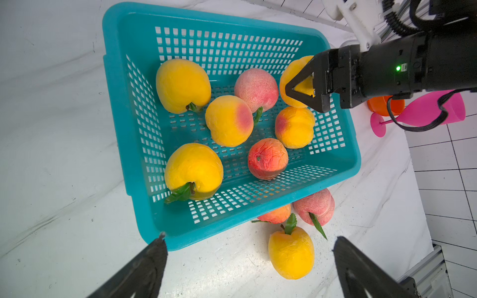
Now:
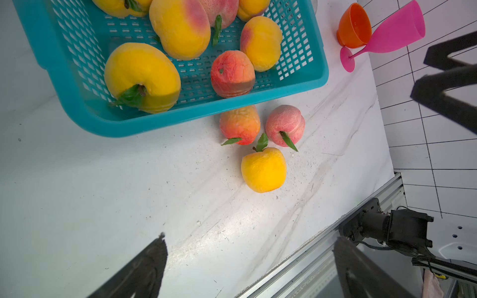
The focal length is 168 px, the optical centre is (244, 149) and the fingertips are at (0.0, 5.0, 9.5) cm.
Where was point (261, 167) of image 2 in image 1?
[290, 256]
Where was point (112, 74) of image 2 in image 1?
[171, 176]
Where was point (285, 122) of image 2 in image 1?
[315, 206]
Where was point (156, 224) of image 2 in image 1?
out of view
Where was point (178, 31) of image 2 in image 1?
[228, 133]
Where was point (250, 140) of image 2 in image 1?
[279, 222]
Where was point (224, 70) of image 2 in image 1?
[262, 160]
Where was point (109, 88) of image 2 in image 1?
[167, 184]
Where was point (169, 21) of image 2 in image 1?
[221, 125]
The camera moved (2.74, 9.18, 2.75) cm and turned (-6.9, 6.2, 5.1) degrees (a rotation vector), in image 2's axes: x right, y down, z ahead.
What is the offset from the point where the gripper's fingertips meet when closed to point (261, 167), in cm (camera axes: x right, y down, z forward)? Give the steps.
In image 1: (290, 256)
Lens distortion: small, but non-square pixels can throw off triangulation
Depth by eye ≈ 25.4 cm
Right of the camera = (x − centre x) × depth ÷ focal length = (261 − 244) × 25.4 ÷ 168 = 2.6 cm
Down from the camera = (y − centre y) × depth ÷ focal length = (167 − 149) × 25.4 ÷ 168 = 2.7 cm
Offset = (right, down, depth) − fingertips = (2.6, 2.7, 25.4) − (0.0, 5.0, 9.5) = (2.6, -2.3, 15.9) cm
Between the fingers? no
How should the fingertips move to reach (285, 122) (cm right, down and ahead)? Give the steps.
In image 1: (315, 206)
Lens distortion: small, but non-square pixels can throw off triangulation
Depth by eye ≈ 29.1 cm
Right of the camera ≈ 7.0 cm
Down from the camera ≈ -4.3 cm
Offset = (right, down, depth) − fingertips = (7.0, -4.3, 29.1) − (0.0, 5.0, 9.5) = (7.0, -9.3, 19.6) cm
Between the fingers? no
